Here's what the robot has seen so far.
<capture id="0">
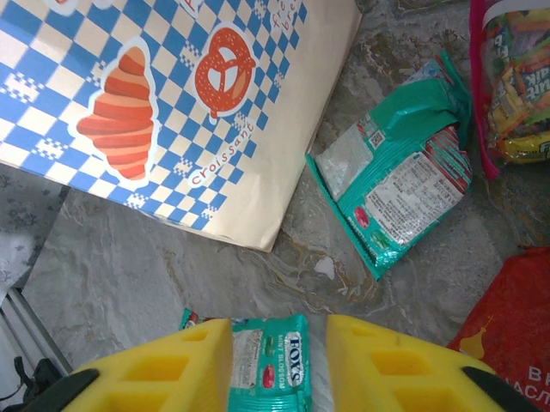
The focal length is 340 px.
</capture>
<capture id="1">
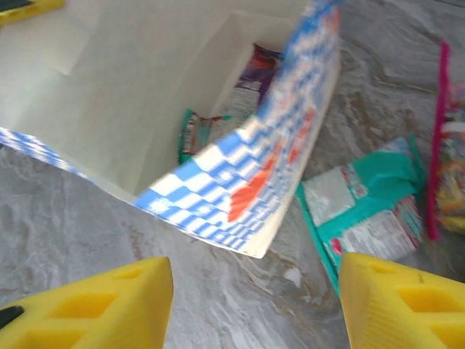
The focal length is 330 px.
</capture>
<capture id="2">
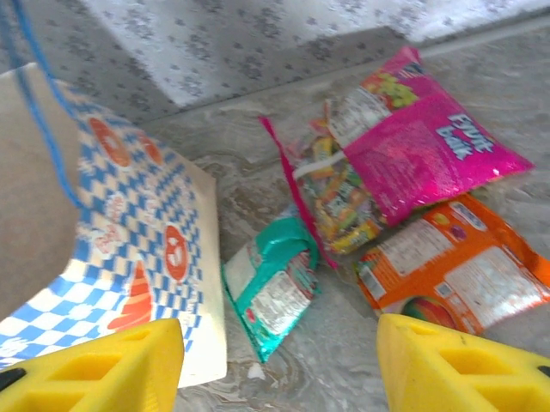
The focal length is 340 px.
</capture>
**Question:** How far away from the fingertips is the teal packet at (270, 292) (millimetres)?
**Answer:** 279

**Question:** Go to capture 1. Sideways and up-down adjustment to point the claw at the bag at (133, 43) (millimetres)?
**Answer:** left: 123 and up: 22

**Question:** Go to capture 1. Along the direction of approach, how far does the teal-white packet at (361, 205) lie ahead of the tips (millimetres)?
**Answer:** 212

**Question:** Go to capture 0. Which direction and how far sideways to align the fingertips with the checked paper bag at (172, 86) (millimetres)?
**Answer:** left: 58

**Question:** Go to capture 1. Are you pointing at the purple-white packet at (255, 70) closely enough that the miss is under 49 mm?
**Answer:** Yes

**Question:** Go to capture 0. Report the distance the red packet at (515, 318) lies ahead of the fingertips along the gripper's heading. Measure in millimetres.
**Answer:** 79

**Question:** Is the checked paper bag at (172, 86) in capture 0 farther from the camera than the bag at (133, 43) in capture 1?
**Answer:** No

